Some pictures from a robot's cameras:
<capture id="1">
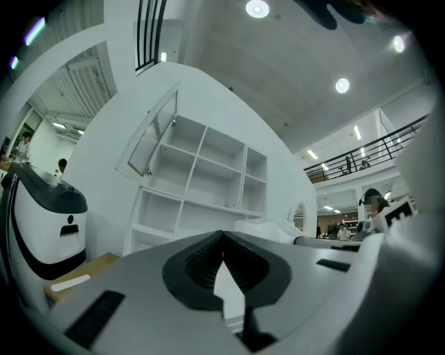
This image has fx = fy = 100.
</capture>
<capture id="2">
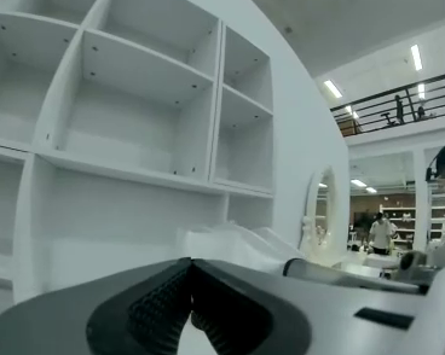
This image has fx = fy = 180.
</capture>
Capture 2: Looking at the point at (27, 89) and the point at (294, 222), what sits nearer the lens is the point at (27, 89).
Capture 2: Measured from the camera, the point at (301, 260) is 0.15 m away.
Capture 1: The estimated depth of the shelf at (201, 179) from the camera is 0.98 m.
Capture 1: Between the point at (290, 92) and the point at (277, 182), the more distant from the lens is the point at (290, 92).
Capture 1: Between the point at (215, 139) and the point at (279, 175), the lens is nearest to the point at (215, 139).
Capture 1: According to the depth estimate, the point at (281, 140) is 1.82 m from the camera.
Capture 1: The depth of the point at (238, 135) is 1.35 m.
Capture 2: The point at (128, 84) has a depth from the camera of 0.52 m.
